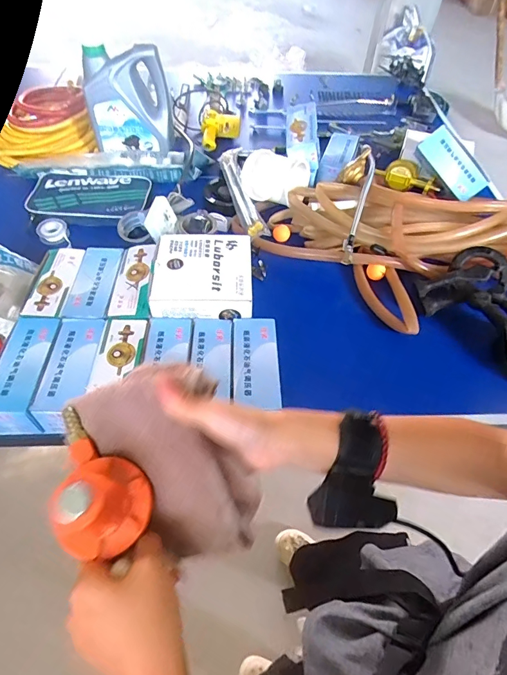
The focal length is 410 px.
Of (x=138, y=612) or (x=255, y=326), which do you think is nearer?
(x=138, y=612)

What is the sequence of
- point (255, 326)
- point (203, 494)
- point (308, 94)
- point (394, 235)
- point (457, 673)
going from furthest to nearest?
point (308, 94)
point (394, 235)
point (255, 326)
point (203, 494)
point (457, 673)

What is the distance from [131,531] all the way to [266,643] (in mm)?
1077

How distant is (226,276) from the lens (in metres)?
0.740

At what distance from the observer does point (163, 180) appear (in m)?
1.076

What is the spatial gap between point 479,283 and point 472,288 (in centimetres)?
2.7

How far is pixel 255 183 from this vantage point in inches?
39.15

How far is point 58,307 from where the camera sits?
729mm

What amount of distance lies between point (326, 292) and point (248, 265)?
0.603ft

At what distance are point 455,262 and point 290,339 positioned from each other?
399 millimetres

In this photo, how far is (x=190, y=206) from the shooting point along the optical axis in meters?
1.002

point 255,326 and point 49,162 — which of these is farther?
point 49,162

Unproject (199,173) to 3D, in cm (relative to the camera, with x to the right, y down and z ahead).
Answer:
(-14.8, -44.4, 111.3)

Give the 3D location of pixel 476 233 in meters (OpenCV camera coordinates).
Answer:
(0.479, -0.223, 0.882)

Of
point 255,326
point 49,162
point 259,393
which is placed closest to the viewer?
point 259,393

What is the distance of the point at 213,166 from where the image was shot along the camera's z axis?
1178 millimetres

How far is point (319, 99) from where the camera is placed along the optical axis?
4.723 feet

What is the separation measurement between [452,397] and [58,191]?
98.7 centimetres

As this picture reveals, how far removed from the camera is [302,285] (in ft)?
2.854

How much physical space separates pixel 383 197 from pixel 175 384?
2.718 ft

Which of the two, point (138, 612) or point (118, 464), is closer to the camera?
point (138, 612)

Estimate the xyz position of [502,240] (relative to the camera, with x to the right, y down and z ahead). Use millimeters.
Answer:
(532, -207, 876)

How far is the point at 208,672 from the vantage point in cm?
101.8
